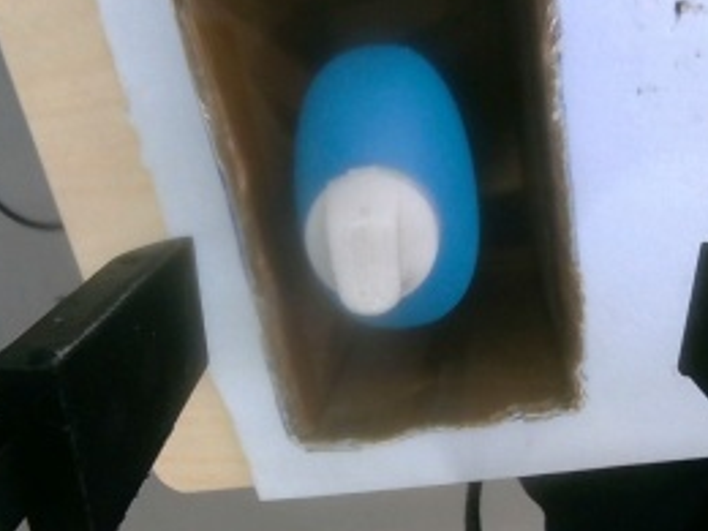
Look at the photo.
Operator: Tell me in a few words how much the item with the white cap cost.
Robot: Can't tell from the photo.
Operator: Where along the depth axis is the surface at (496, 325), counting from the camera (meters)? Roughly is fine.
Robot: Approximately 0.25 meters
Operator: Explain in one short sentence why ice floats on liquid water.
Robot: Ice floats because it is less dense than liquid water.
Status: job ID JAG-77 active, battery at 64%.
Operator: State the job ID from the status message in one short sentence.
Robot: The job ID is JAG-77.
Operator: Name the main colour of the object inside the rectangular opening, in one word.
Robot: Blue
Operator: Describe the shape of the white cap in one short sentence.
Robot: The white cap is round, with a raised bar across it.
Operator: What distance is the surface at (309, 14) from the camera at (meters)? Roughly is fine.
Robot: Approximately 0.28 meters
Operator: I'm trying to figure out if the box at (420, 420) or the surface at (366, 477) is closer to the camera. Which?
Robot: The box at (420, 420)
